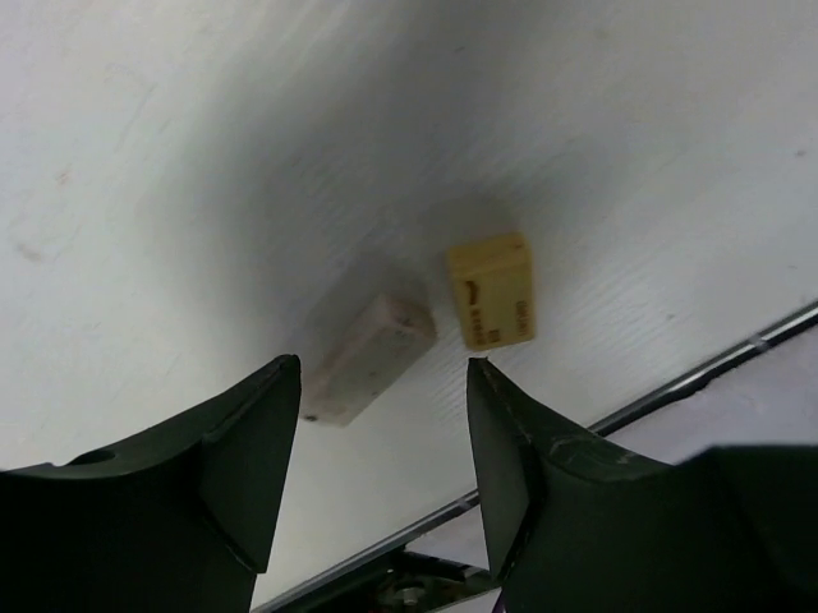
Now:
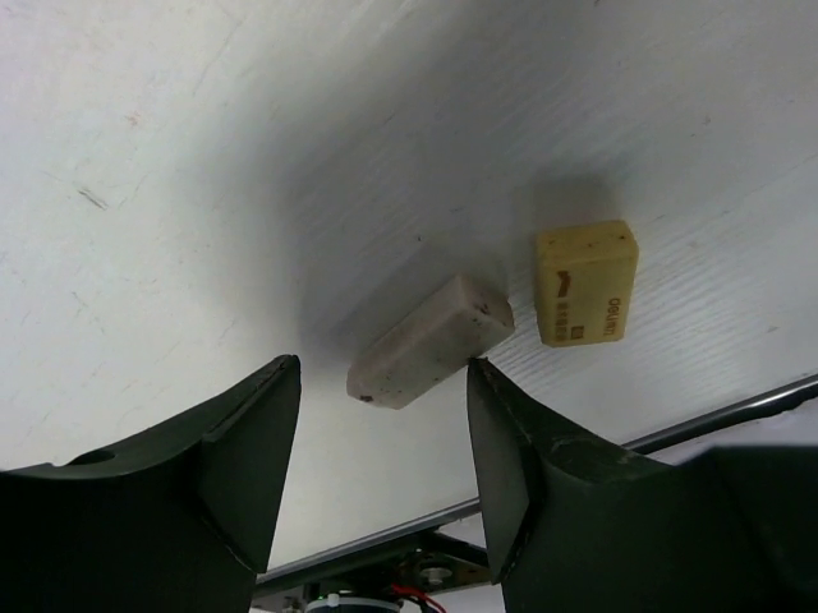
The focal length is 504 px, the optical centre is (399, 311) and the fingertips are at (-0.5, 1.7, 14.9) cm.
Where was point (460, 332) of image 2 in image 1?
[388, 346]
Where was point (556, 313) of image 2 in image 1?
[471, 320]
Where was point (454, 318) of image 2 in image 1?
[380, 333]
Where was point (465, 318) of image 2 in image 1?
[391, 332]
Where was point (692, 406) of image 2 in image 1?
[619, 396]
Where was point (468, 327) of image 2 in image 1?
[394, 340]
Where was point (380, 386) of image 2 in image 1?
[322, 405]
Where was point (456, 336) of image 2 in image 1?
[385, 350]
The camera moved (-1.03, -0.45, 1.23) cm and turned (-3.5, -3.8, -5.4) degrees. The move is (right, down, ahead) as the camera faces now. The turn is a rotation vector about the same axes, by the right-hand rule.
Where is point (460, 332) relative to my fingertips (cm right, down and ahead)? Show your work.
Match in image 1: (388, 346)
Lens distortion: small
With the camera's turn undone = (388, 346) rotated by (3.5, 3.8, 5.4) degrees = (420, 316)
Disparity in x = 420 - 460 = -40 px
Pixels from centre = 420 - 399 = 21 px
Depth = (focal length * move right - pixels from centre * move ahead) / disparity = (504 * (-1.03) - 21 * 1.23) / (-40) = (-519.12 - 25.83) / (-40) = -544.95 / (-40) = 13.6 cm
Right of the camera = (x - centre x) * depth / focal length = (460 - 399) * 13.6 / 504 = 1.6 cm
Down from the camera = (y - centre y) * depth / focal length = (332 - 311) * 13.6 / 504 = 0.6 cm
From the fingertips = (right, down, depth) - fingertips = (1.6, 0.6, 13.6) - (-0.5, 1.7, 14.9) = (2.1, -1.1, -1.3) cm
Between the fingers? maybe
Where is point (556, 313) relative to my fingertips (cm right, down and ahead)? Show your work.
Match in image 1: (471, 320)
Lens distortion: small
With the camera's turn undone = (471, 320) rotated by (3.5, 3.8, 5.4) degrees = (506, 298)
Disparity in x = 506 - 556 = -50 px
Pixels from centre = 506 - 399 = 107 px
Depth = (focal length * move right - pixels from centre * move ahead) / disparity = (504 * (-1.03) - 107 * 1.23) / (-50) = (-519.12 - 131.61) / (-50) = -650.73 / (-50) = 13.0 cm
Right of the camera = (x - centre x) * depth / focal length = (556 - 399) * 13.0 / 504 = 4.0 cm
Down from the camera = (y - centre y) * depth / focal length = (313 - 311) * 13.0 / 504 = 0.1 cm
From the fingertips = (right, down, depth) - fingertips = (4.0, 0.1, 13.0) - (-0.5, 1.7, 14.9) = (4.5, -1.6, -1.9) cm
Between the fingers? no
